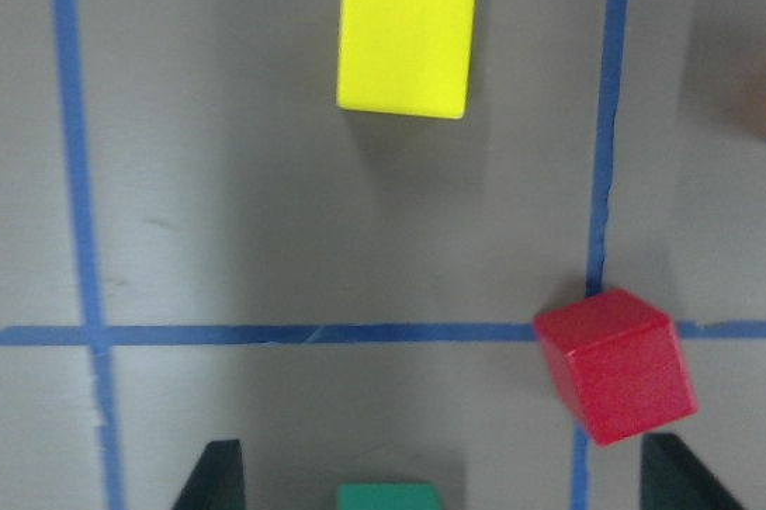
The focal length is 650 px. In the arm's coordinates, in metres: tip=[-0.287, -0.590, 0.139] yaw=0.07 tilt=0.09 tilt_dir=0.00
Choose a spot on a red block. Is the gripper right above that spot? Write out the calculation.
Red block: at (612, 350)
Going straight down, the gripper lands at: (384, 299)
Gap right in the picture: about 0.093 m
Gap up in the picture: about -0.015 m
Picture right, in the arm's axes = (cos(yaw), sin(yaw)) = (cos(0.07), sin(0.07)) = (0.998, 0.070)
Picture up, in the arm's axes = (-sin(yaw), cos(yaw)) = (-0.070, 0.998)
Move = gap right * picture right + gap up * picture up = 0.093 * (0.998, 0.070) + (-0.015) * (-0.070, 0.998) = (0.094, -0.008) m
Goal = tip + move = (-0.287, -0.590) + (0.094, -0.008) = (-0.193, -0.598) m
Distance to move = sqrt(0.094^2 + (-0.008)^2) = 0.094 m
Lined up (within 0.02 m)? 0.094 >= 0.02, so no
